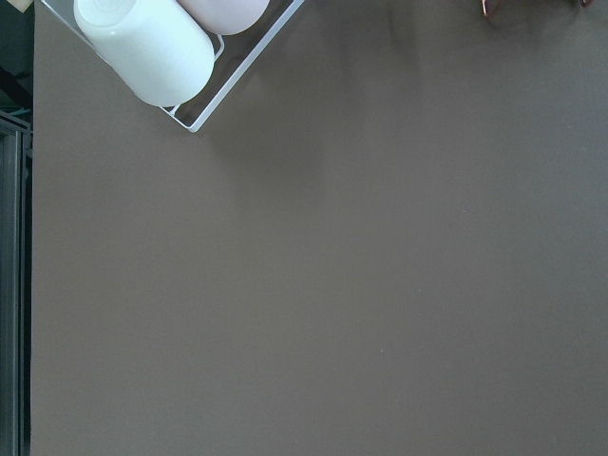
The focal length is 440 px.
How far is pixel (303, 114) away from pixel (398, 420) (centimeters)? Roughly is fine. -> 30 cm.
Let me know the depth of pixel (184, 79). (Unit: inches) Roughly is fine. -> 13 in.
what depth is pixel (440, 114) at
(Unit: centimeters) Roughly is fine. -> 41 cm.
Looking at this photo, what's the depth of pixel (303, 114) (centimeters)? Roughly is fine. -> 43 cm.
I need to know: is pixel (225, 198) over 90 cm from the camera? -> Nope.
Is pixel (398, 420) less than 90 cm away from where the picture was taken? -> Yep.
